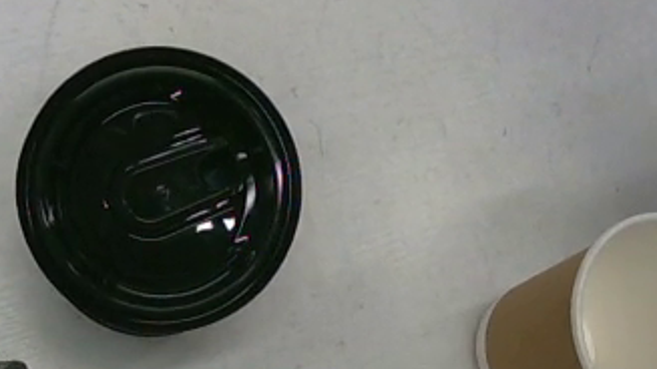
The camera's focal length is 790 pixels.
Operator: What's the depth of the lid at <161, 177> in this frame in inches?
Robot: 10.5 inches
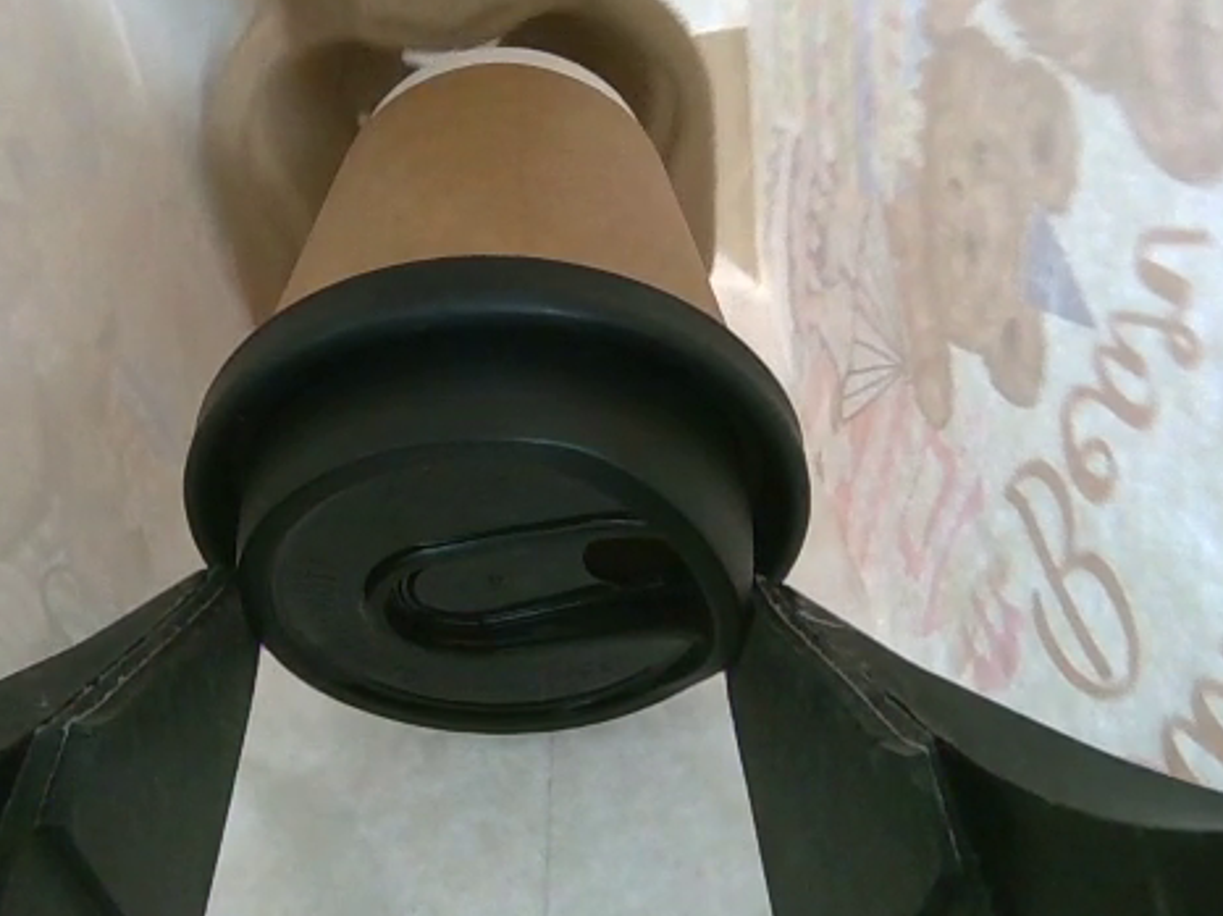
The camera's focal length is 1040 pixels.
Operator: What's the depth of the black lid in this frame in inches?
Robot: 5.0 inches
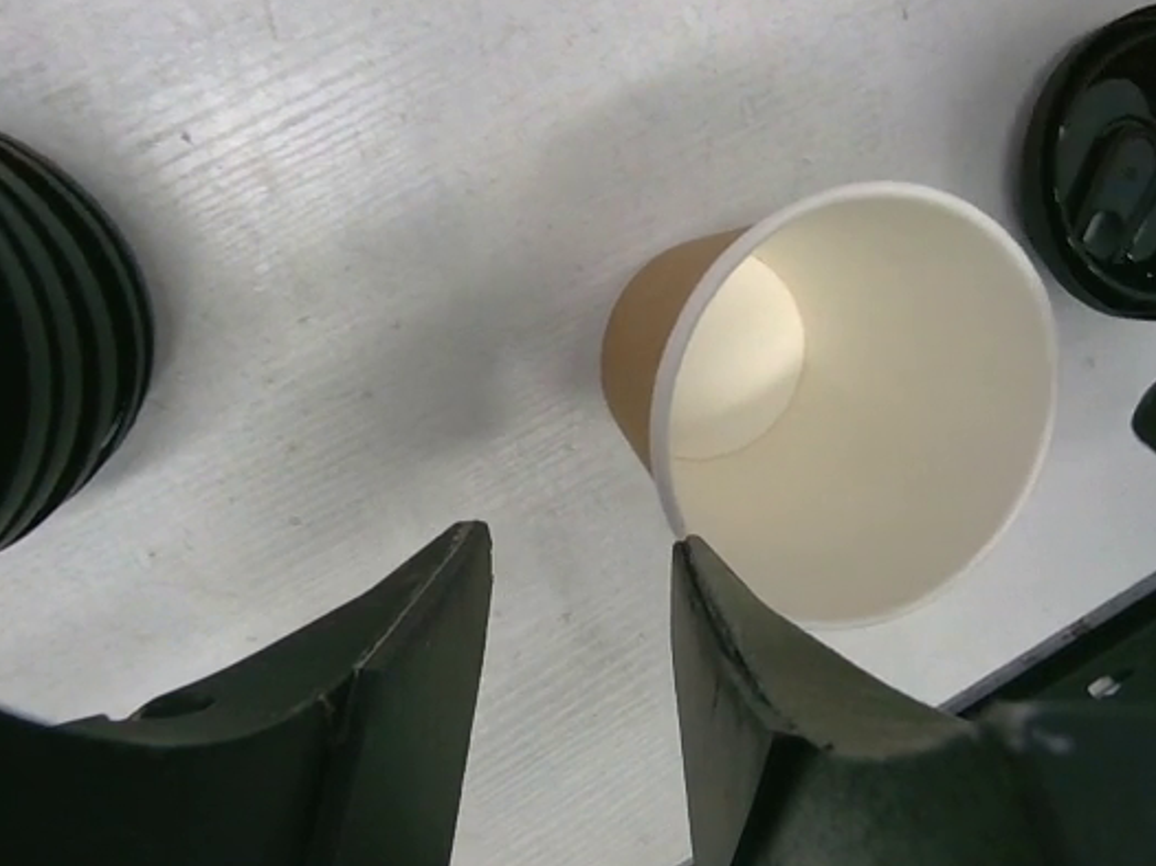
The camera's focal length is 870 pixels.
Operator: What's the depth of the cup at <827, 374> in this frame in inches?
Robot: 9.9 inches
